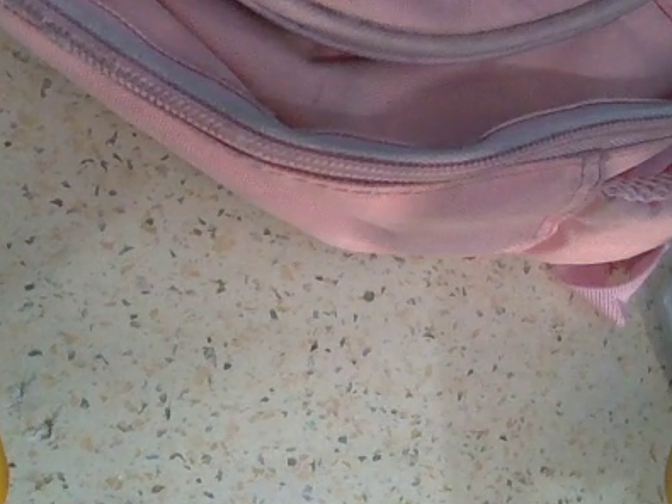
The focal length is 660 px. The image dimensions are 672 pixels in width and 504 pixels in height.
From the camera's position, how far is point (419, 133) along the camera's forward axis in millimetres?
151

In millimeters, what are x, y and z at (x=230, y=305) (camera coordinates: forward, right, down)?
(181, -29, 14)

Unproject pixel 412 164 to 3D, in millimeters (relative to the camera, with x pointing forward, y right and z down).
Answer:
(130, 15, -17)

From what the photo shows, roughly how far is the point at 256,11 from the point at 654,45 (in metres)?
0.116

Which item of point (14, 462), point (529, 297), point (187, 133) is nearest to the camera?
point (187, 133)

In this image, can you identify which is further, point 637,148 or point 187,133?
point 637,148

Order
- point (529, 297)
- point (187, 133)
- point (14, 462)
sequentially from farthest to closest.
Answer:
point (529, 297) > point (14, 462) > point (187, 133)

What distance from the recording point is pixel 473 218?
0.154 m

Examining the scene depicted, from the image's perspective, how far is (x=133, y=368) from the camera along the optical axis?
0.552 feet

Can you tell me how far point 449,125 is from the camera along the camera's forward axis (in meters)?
0.154

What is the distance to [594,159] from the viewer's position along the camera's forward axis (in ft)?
0.516

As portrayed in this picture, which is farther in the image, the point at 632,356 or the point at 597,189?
the point at 632,356

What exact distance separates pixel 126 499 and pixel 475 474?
0.107m

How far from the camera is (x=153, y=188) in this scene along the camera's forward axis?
0.569 feet

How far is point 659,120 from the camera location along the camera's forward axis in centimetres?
15.5

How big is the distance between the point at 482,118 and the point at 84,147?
0.327 feet

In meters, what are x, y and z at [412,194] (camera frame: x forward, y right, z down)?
(0.141, 0.016, -0.012)

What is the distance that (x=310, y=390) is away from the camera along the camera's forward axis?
0.190m

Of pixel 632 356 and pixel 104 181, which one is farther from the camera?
pixel 632 356

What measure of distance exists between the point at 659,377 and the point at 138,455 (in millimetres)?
193

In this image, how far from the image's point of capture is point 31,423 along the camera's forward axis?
157 mm
